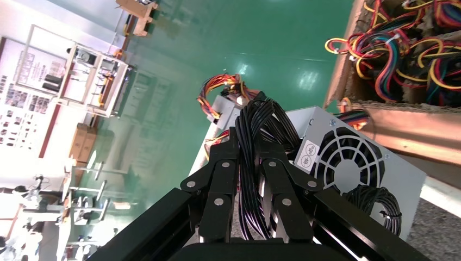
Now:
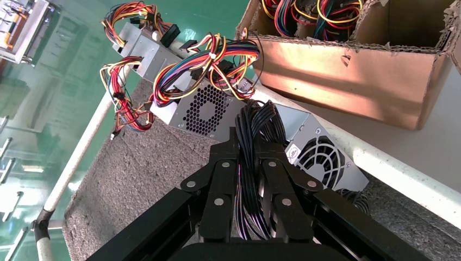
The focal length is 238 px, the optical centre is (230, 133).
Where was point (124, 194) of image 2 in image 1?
hidden
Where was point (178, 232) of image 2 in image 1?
on the gripper
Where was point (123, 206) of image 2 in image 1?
hidden
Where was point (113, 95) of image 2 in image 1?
hidden
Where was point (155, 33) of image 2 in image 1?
[240, 98]
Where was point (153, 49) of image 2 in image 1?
hidden
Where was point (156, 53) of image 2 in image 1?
hidden
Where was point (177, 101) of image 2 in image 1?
hidden
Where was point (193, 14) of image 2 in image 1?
[250, 53]
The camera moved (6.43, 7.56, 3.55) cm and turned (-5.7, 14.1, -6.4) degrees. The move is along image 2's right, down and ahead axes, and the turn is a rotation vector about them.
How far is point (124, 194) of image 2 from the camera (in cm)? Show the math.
In image 1: hidden, so can't triangulate
Estimated depth ≈ 58.6 cm
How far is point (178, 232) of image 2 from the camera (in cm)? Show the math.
In image 1: it moves with the camera, so can't triangulate
Estimated depth ≈ 9.6 cm
